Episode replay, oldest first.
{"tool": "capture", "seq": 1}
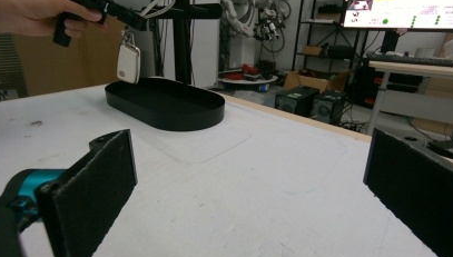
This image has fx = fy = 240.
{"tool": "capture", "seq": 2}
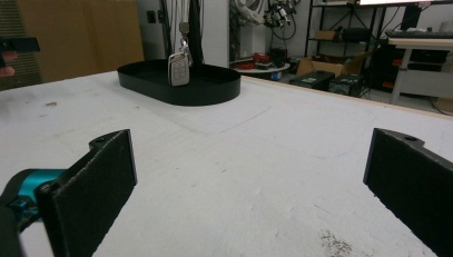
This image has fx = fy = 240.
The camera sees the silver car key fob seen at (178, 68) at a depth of 0.46m.
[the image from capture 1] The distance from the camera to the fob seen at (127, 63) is 0.42m.
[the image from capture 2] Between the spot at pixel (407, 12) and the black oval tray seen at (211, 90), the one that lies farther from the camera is the spot at pixel (407, 12).
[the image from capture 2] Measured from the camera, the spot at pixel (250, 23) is 3.00m away.
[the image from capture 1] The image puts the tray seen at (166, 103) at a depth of 0.52m.
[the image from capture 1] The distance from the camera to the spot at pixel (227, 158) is 0.33m.
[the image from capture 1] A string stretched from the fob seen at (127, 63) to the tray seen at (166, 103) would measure 0.13m.
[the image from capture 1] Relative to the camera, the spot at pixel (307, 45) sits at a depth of 3.11m.
